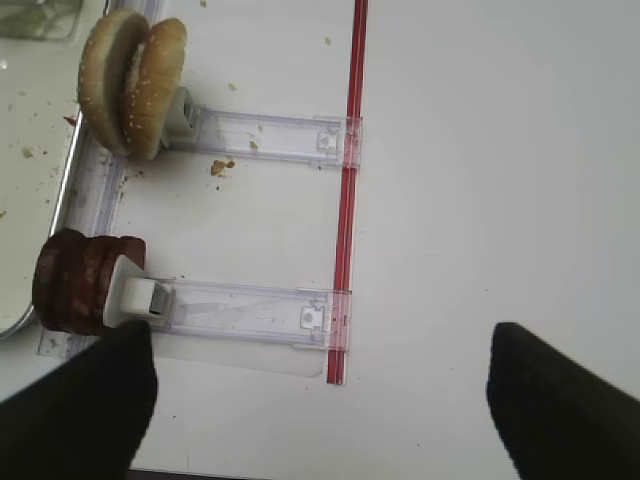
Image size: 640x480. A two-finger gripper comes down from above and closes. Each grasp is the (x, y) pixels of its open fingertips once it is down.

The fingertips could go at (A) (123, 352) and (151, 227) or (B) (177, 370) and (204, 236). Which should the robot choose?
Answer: A

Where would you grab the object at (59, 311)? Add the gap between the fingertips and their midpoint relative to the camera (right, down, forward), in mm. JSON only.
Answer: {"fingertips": [[83, 355], [123, 223]], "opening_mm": 80, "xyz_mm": [-129, 37, 291]}

